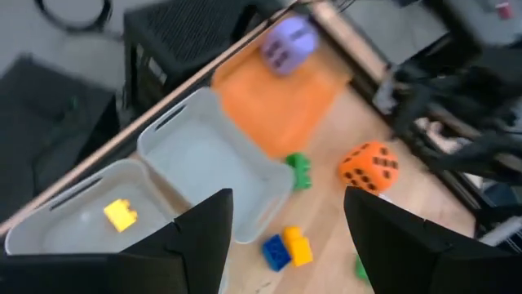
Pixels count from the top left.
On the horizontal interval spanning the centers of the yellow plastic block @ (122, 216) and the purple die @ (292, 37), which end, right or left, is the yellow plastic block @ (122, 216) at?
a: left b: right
a
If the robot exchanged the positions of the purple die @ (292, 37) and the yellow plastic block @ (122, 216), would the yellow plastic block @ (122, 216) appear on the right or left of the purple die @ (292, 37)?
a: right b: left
a
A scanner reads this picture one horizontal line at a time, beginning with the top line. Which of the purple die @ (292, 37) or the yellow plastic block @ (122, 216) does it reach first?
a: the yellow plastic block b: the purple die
b
